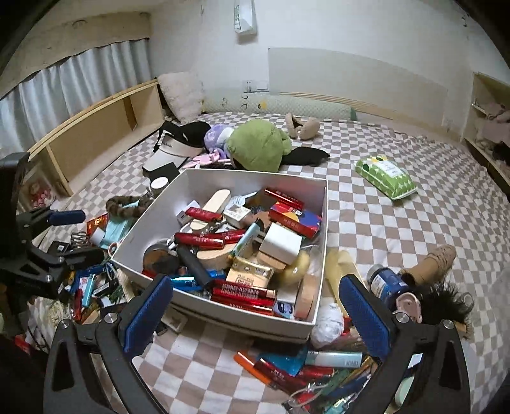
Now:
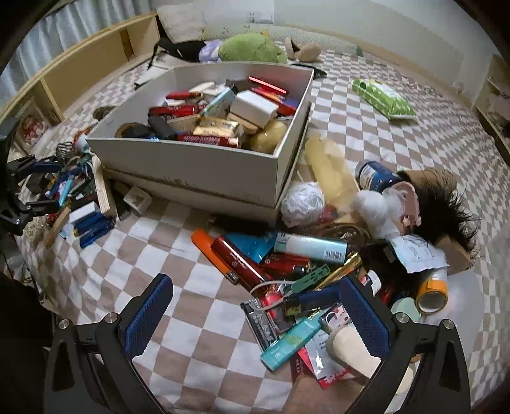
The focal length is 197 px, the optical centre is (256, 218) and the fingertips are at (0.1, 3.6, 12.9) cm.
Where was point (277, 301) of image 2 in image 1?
[311, 398]
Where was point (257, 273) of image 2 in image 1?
[294, 383]
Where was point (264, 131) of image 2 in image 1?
[292, 267]
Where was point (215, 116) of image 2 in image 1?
[246, 255]
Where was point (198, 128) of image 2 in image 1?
[232, 270]
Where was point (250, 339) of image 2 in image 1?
out of view
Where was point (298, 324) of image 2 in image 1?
[327, 411]
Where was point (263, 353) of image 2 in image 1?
out of view
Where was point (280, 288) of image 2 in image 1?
[311, 389]
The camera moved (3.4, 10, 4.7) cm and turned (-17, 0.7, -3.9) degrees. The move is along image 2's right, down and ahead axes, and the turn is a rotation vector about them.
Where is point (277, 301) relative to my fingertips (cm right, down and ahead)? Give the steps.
In image 1: (311, 398)
Lens distortion: too large to triangulate
Depth: about 19.3 cm
Right of the camera: about 2.2 cm
Down from the camera: about 8.6 cm
From the fingertips = (right, down, depth) - fingertips = (2.2, 8.6, 19.3) - (0.1, 3.6, 12.9) = (2.1, 5.0, 6.4) cm
Would the fingertips close on that exact spot? no
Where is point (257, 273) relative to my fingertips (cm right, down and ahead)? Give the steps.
In image 1: (294, 383)
Lens distortion: too large to triangulate
Depth: about 20.3 cm
Right of the camera = (x - centre x) * depth / focal length = (257 - 256) * 20.3 / 197 = 0.1 cm
Down from the camera = (y - centre y) * depth / focal length = (273 - 218) * 20.3 / 197 = 5.7 cm
From the fingertips = (right, down, depth) - fingertips = (0.1, 5.7, 20.3) - (0.1, 3.6, 12.9) = (0.0, 2.1, 7.4) cm
Would the fingertips close on that exact spot? no
